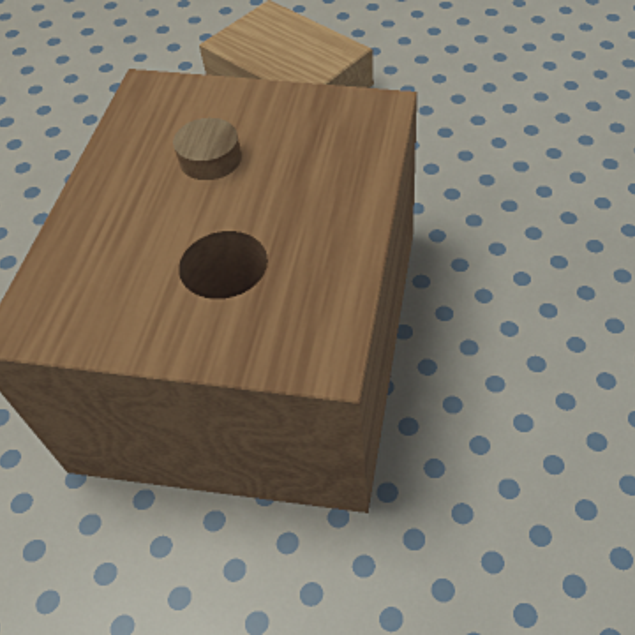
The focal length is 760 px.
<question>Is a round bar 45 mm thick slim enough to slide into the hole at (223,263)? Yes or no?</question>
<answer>No.</answer>
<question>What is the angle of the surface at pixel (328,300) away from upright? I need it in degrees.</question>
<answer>90°.</answer>
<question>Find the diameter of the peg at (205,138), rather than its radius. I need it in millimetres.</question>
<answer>21 mm.</answer>
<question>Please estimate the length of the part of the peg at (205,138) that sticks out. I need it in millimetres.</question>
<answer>8 mm.</answer>
